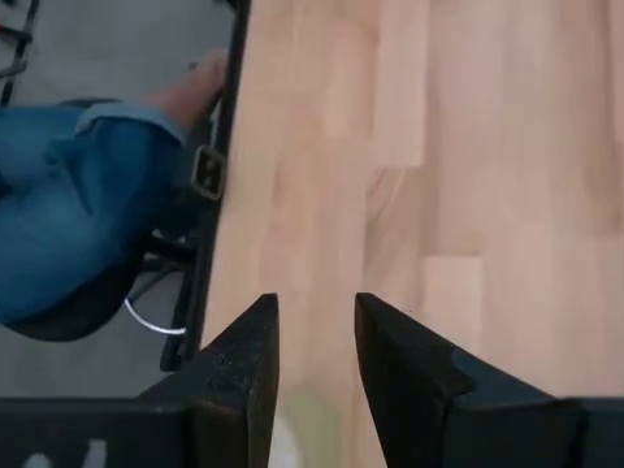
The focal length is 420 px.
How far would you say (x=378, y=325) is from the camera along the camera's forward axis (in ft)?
0.282

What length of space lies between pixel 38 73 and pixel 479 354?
7.163 feet

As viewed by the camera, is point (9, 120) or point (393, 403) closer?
point (393, 403)

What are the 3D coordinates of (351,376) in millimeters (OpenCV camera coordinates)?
(32, 116, 344)

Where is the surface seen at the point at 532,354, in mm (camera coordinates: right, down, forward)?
(157, 86, 310)

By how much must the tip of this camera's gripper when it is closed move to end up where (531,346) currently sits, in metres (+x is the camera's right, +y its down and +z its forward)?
(0.154, 0.061, 0.202)

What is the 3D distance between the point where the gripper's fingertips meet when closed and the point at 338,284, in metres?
0.259

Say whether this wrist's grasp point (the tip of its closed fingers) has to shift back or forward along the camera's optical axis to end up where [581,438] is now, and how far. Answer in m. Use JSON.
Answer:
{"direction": "back", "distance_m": 0.071}

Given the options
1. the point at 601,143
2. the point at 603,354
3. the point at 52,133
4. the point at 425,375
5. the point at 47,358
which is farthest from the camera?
the point at 47,358

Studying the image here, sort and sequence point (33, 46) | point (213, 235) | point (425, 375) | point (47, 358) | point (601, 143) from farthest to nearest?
point (33, 46) → point (47, 358) → point (213, 235) → point (601, 143) → point (425, 375)

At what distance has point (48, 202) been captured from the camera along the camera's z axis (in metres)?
0.518

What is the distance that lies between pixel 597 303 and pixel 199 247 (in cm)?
33.4

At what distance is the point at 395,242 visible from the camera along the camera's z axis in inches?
14.18

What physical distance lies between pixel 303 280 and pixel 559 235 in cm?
20.3

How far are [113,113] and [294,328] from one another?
416 mm

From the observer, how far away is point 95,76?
5.516 feet

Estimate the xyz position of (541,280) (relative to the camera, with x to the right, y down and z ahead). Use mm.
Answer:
(168, 34, 321)

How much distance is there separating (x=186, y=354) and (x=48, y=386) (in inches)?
54.00

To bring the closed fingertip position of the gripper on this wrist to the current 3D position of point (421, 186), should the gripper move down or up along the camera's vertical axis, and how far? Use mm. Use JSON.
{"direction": "up", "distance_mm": 60}

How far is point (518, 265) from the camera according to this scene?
328 mm

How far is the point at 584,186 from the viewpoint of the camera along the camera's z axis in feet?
1.073

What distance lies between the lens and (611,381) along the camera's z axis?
0.960ft

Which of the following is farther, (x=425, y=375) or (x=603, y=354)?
(x=603, y=354)

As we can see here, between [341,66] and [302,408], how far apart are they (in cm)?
32.1

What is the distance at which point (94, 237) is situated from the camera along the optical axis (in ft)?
1.703

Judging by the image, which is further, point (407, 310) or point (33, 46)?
point (33, 46)

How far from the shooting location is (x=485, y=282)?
0.332 metres
